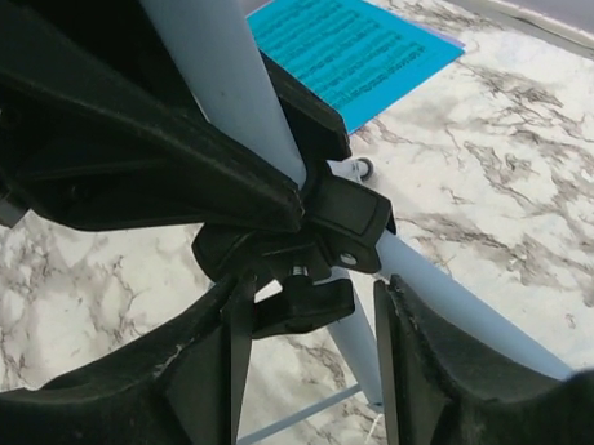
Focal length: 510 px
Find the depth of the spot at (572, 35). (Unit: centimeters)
The depth is 51.6 cm.
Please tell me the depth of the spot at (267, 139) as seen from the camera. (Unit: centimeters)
About 12.8 cm.
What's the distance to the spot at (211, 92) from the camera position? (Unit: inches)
The camera is 4.6 in from the spot at (211, 92).
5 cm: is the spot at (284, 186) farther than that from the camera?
yes
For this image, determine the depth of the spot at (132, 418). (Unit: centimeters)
Roughly 6.9 cm.
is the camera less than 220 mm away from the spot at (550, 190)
no
